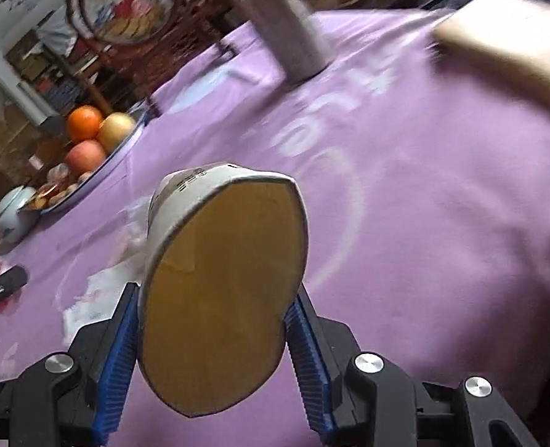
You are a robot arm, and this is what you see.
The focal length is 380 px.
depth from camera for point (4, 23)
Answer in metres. It's 2.897 m away.
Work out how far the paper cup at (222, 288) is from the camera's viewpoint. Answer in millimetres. Approximately 103 mm.
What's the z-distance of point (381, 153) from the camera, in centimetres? The depth is 25.1 cm.
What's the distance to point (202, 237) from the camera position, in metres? 0.097 m from the camera.
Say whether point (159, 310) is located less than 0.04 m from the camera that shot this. No.
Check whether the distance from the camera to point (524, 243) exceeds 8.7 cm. Yes.
